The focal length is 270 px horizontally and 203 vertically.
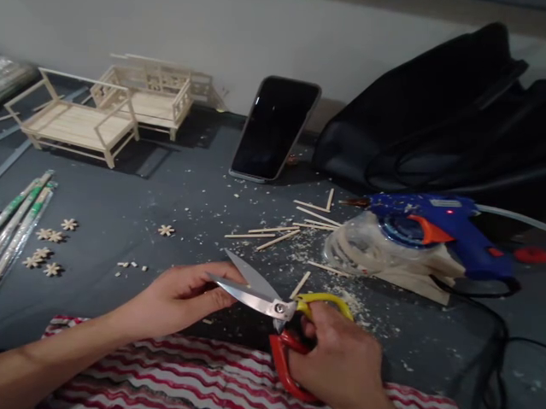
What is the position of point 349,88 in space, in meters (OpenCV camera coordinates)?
(0.093, -0.201, 0.445)

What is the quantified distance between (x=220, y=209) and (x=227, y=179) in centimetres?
7.5

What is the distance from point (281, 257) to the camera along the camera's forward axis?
358mm

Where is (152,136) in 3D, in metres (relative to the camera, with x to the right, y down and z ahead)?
(-0.207, -0.153, 0.458)

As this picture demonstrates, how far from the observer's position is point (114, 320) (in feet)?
0.605

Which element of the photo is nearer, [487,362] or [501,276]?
[501,276]

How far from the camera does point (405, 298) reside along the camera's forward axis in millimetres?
372

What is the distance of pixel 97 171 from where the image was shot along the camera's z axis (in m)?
0.383

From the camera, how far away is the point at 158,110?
0.452 metres

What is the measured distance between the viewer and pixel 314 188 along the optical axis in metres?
0.462

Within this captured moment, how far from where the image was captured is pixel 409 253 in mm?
285

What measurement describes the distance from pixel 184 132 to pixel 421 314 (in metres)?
0.502

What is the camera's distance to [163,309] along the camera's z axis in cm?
18.8

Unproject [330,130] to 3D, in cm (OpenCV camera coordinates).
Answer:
(7.7, -14.0, 46.9)

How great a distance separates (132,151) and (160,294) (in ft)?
1.136

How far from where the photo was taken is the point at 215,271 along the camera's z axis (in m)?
0.218

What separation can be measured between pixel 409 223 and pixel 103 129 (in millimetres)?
414

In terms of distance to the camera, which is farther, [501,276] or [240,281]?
[501,276]

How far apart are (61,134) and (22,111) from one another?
0.533 feet

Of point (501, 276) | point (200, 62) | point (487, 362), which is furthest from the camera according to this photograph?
point (200, 62)

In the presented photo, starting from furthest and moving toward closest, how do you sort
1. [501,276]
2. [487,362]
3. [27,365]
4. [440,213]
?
[487,362]
[440,213]
[501,276]
[27,365]

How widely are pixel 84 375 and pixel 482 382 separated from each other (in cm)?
43.0

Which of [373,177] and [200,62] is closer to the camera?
[373,177]
